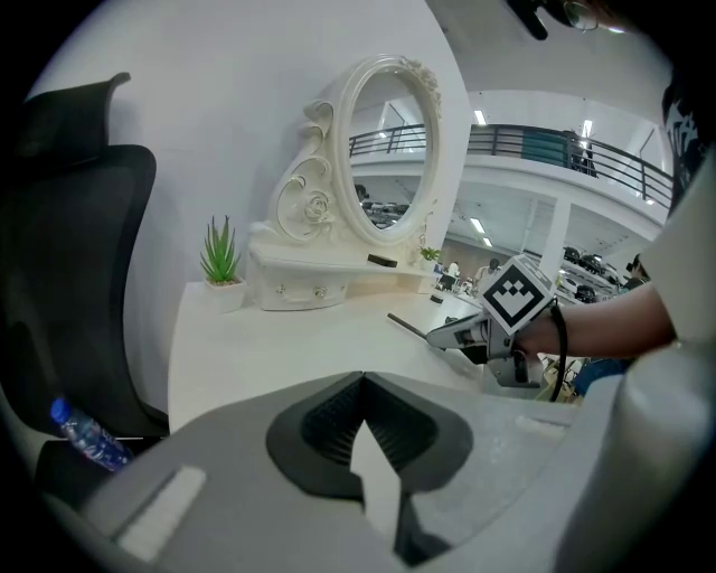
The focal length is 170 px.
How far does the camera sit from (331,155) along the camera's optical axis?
1.011 ft

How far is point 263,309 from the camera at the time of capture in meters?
0.25

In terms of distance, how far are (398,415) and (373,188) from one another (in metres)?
4.59

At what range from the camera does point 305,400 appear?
2.73 inches

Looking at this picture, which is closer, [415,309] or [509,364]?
[509,364]

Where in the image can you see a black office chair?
(78, 259)

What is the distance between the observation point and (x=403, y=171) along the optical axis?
3080 mm

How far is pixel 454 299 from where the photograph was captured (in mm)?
759

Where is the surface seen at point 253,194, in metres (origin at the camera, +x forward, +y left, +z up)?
(0.294, 0.223, 0.199)

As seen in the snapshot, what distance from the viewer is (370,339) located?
26.2cm

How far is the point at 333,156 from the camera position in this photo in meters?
0.31

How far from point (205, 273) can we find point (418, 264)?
721 millimetres

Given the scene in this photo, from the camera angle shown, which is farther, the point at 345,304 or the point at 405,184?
the point at 405,184

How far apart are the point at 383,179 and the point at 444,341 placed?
14.112ft

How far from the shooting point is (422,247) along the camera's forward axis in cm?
69.6

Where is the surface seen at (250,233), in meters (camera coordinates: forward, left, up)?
(0.286, 0.213, 0.108)

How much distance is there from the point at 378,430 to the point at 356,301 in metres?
0.32

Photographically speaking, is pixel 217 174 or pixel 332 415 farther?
pixel 217 174
